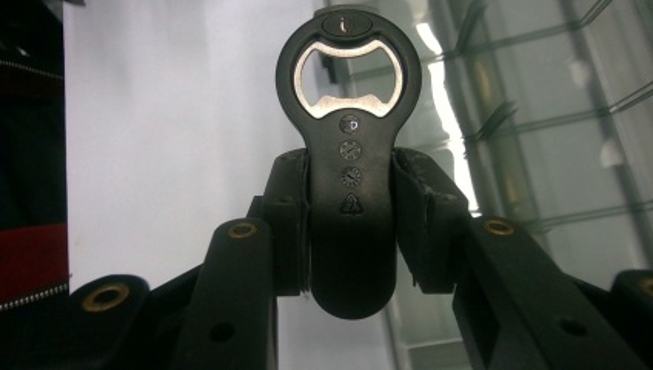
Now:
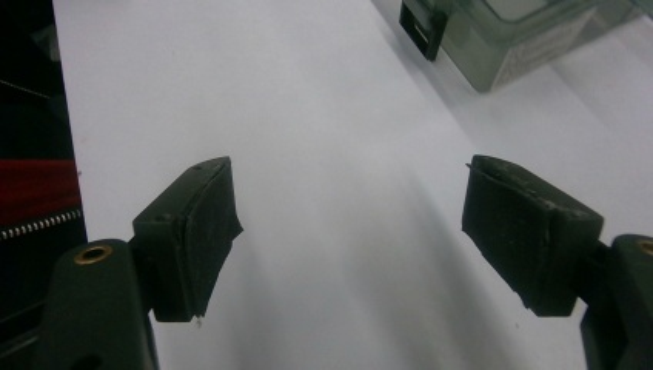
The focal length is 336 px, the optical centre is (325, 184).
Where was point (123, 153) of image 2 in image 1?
[108, 271]
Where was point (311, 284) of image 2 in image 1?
out of view
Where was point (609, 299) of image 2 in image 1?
on the gripper
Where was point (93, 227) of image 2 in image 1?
hidden
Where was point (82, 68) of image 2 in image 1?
[84, 161]
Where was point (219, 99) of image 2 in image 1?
[192, 252]
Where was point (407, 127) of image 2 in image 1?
[333, 348]
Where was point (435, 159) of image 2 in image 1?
out of view
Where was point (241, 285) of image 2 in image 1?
out of view
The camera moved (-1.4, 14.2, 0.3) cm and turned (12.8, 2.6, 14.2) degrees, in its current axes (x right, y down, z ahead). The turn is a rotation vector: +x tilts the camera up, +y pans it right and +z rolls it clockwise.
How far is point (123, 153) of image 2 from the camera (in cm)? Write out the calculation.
In image 1: (108, 271)
Lens distortion: small
Without the rotation = (108, 271) rotated by (-12.8, -2.6, -14.2) degrees = (102, 424)
Parallax in y = 424 - 153 = 271 px
Pixels from centre = 424 - 184 = 240 px
Depth = (focal length × move down - pixels from centre × move ahead) / parallax = (336 × 14.2 - 240 × 0.3) / 271 = (4771.2 - 72) / 271 = 4699.2 / 271 = 17.3 cm
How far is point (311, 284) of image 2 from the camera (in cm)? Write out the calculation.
In image 1: out of view, so can't triangulate
Depth ≈ 13.1 cm
